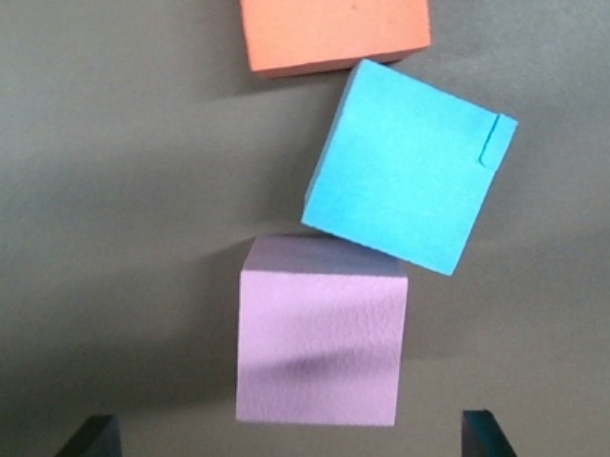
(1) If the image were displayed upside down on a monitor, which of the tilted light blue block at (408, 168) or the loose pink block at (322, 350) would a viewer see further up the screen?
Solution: The loose pink block.
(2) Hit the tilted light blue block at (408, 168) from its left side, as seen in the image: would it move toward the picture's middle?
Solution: No.
